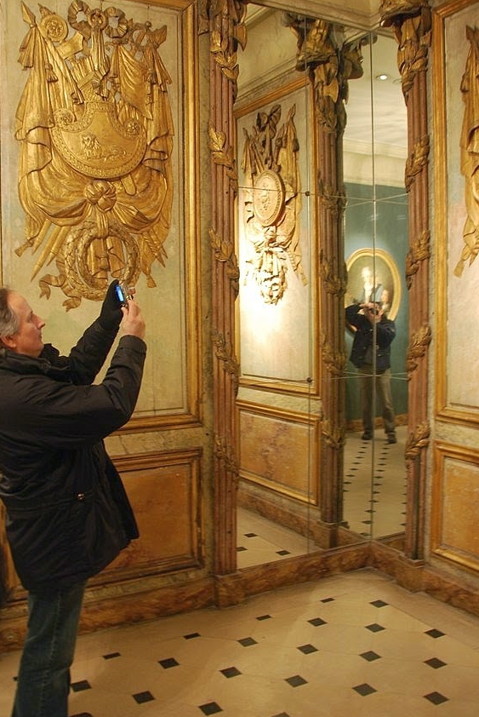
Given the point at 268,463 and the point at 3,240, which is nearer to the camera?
the point at 3,240

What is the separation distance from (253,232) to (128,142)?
35.0 inches

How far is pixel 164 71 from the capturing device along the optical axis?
386cm

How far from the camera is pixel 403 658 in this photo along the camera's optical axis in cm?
349

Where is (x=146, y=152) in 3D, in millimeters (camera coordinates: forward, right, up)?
(3839, -498, 1106)

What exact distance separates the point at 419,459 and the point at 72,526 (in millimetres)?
2504

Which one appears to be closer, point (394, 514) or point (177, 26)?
point (177, 26)

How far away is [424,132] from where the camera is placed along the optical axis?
417cm

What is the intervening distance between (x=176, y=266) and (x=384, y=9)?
6.37ft

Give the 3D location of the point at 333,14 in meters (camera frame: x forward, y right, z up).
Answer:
(4.40, 0.57, 2.10)

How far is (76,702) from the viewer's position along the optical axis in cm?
309

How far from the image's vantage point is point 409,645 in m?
3.64

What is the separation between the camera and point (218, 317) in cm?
403

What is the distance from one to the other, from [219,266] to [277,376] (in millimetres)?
798

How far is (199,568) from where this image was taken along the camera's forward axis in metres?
4.10

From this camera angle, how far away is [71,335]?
12.1 feet

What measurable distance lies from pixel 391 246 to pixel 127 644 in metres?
2.78

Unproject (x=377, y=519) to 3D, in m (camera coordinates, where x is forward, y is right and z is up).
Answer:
(4.73, 0.91, -1.06)

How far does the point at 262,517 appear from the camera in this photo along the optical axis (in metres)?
4.37

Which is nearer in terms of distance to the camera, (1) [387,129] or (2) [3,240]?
(2) [3,240]

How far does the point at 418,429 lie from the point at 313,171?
1.69 meters
